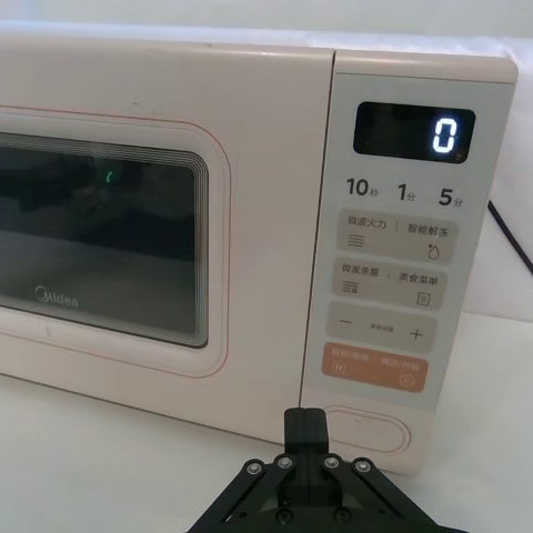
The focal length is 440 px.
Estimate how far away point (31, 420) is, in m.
0.322
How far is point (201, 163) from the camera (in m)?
0.240
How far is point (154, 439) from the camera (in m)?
0.312
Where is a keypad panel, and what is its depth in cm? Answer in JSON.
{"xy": [394, 222], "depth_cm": 22.2}
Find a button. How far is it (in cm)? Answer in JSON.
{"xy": [366, 430], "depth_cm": 27.3}
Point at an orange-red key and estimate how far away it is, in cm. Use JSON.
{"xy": [374, 366], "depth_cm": 25.5}
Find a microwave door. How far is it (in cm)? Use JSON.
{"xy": [96, 222], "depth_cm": 27.6}
